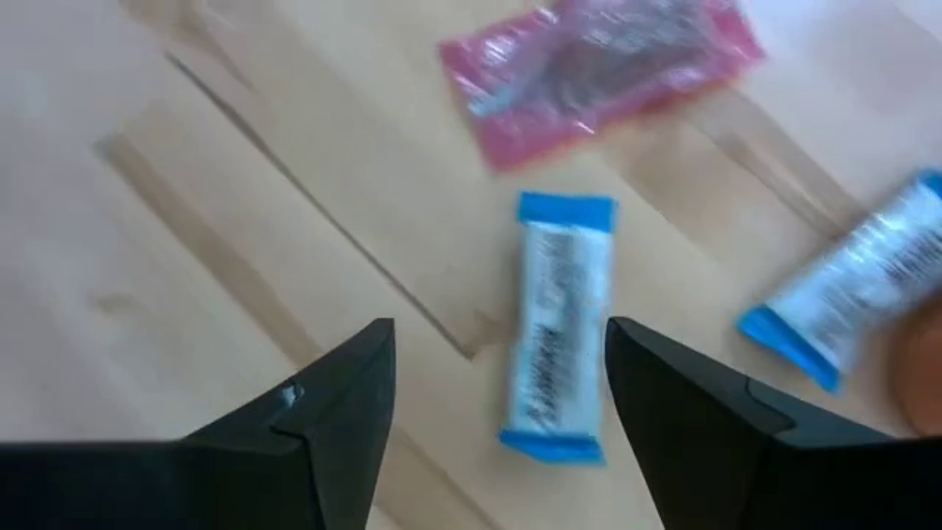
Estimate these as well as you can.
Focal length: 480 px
[request] how far in front of the tool tip is the blue-and-white packet @ (554,418), along the approach
In metres, please. No need to be exact.
[reply] 0.03 m
[request] So if I just push forward from here, do I pass within 0.043 m of the pink packet @ (577,64)?
[reply] no
[request] What is the projected distance from the fingertips to the pink packet @ (577,64) along the approach direction in metres? No need to be exact.
[reply] 0.10 m
[request] To have my jaws aim straight at the blue-and-white packet @ (554,418), which way in my camera view: up or down?
[reply] down
[request] Which way must you shift to be aligned with the blue-and-white packet @ (554,418): left or right?
[reply] right
